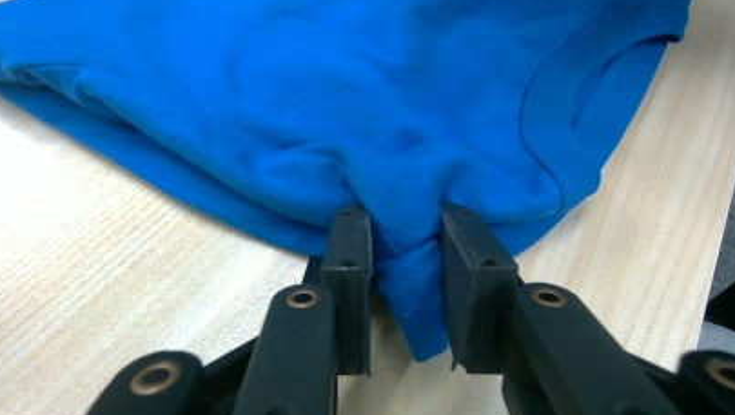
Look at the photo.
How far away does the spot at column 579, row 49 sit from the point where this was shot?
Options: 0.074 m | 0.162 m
0.162 m
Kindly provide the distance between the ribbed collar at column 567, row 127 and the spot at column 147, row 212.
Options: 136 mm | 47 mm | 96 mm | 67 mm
136 mm
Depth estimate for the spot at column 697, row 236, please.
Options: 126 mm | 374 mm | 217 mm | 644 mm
126 mm
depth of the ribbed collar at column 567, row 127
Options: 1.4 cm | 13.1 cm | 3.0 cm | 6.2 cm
13.1 cm
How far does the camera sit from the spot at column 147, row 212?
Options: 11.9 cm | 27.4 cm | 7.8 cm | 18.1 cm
11.9 cm
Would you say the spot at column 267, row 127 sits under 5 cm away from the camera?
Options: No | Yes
No
